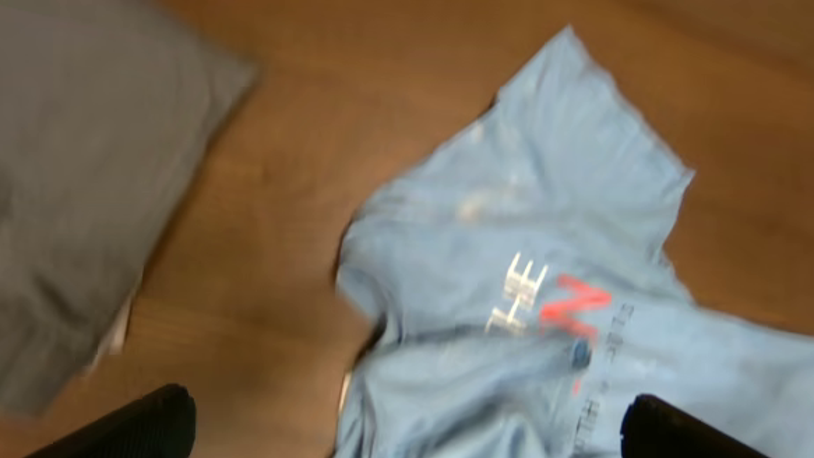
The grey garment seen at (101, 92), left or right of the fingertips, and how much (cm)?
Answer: left by 18.5 centimeters
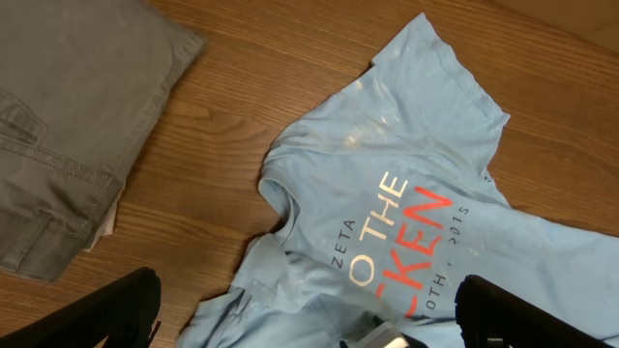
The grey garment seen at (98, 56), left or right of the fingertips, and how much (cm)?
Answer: left by 18.1 centimeters
